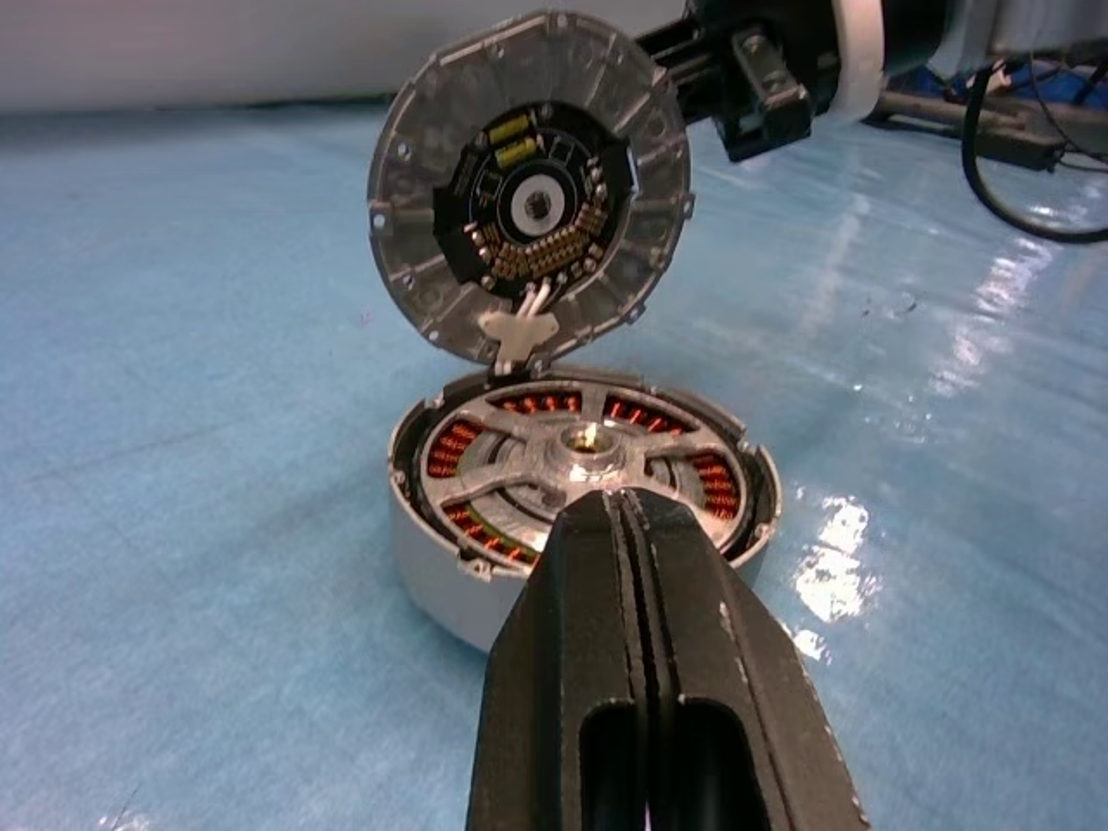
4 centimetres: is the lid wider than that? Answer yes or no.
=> yes
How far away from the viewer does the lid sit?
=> 17.3 centimetres
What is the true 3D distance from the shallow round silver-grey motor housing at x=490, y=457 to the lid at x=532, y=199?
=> 6.7 centimetres
